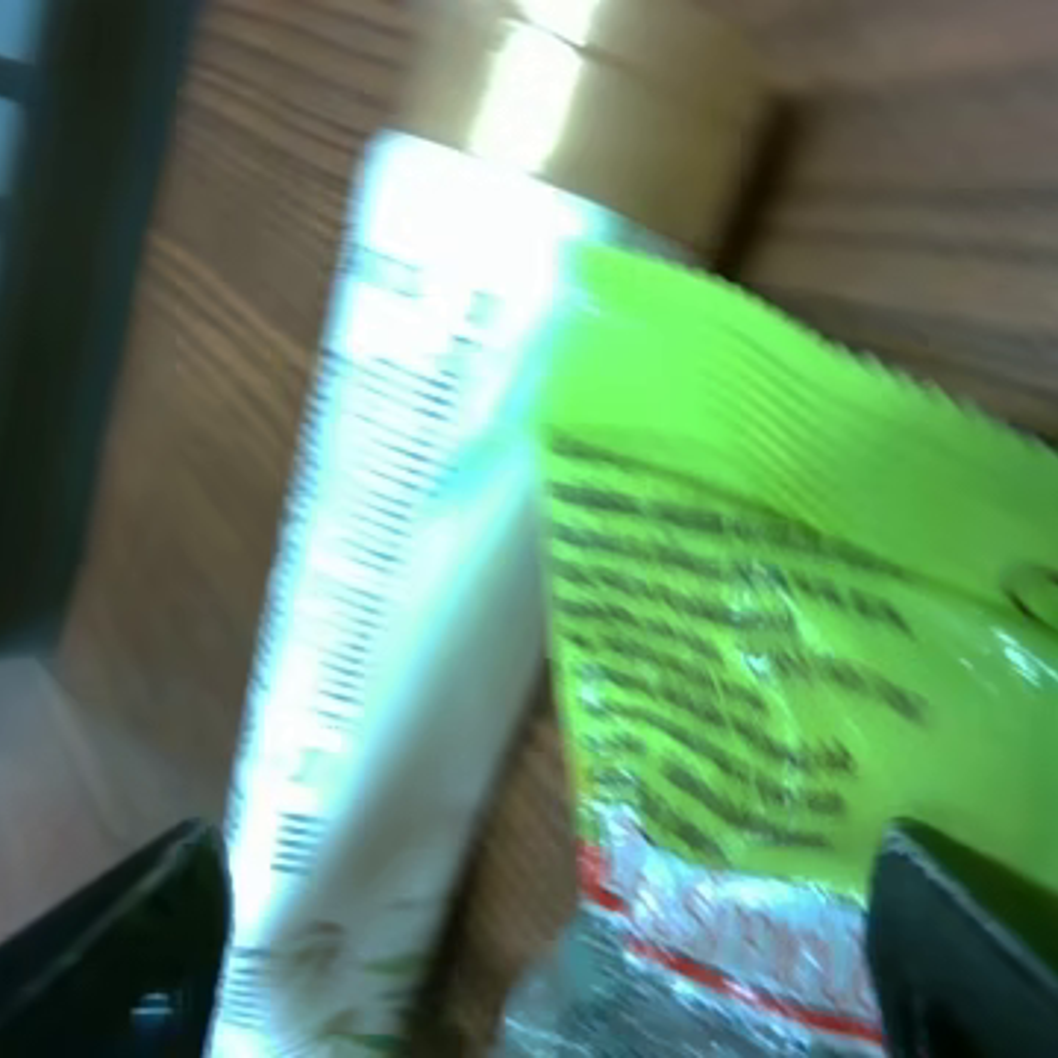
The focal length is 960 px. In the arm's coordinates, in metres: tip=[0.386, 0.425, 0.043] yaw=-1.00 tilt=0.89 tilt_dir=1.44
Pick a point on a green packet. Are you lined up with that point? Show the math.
Green packet: at (927, 621)
Where the gripper would land, going straight down: (705, 830)
Error right in the picture ≈ 0.026 m
Error up in the picture ≈ 0.026 m
Picture right, in the arm's axes = (cos(yaw), sin(yaw)) = (cos(-1.00), sin(-1.00)) = (0.540, -0.841)
Picture up, in the arm's axes = (-sin(yaw), cos(yaw)) = (0.841, 0.540)
Move = error right · picture right + error up · picture up = 0.026 · (0.540, -0.841) + 0.026 · (0.841, 0.540) = (0.036, -0.008) m
Target = tip + move = (0.386, 0.425) + (0.036, -0.008) = (0.422, 0.417) m
Distance to move = √(0.036² + (-0.008)²) = 0.037 m
Lined up (within 0.02 m)? 0.037 ≥ 0.02, so no
